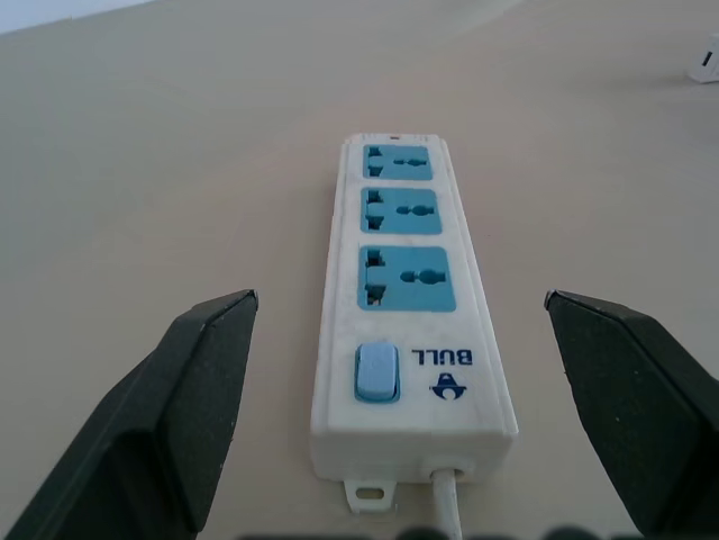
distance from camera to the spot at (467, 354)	131 mm
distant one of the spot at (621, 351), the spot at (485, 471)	The spot at (485, 471)
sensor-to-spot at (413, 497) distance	142 mm
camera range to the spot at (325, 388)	123 mm
